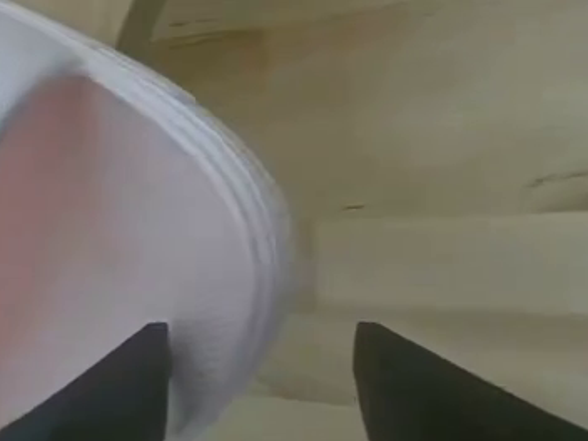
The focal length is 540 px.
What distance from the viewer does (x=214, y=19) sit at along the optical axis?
0.891 feet

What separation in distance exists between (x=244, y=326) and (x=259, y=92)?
0.18 meters

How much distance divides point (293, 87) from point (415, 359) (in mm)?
195

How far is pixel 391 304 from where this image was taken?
26.4cm

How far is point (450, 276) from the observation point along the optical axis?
25.4 centimetres

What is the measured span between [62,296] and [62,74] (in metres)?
0.05

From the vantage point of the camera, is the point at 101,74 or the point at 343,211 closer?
the point at 101,74

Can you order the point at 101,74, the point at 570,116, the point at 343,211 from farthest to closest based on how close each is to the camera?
1. the point at 343,211
2. the point at 570,116
3. the point at 101,74

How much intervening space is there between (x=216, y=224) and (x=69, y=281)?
0.04 meters

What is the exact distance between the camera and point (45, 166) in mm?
109

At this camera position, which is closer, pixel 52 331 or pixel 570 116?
pixel 52 331

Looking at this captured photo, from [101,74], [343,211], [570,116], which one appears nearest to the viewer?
[101,74]

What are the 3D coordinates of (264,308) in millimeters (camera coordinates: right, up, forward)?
(-6, -17, 105)

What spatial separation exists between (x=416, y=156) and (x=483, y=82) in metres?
0.04

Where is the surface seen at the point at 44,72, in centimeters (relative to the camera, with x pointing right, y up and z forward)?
(-4.5, 2.7, 9.4)

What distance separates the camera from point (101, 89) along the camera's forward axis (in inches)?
3.93

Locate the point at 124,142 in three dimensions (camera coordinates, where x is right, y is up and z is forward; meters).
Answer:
(-0.034, 0.015, 0.104)

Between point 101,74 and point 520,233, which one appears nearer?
point 101,74

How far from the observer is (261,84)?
268 mm

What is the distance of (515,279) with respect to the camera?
247 mm

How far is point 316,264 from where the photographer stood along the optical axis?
10.71 inches

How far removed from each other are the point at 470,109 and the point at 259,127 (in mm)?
95

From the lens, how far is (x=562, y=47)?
0.23m
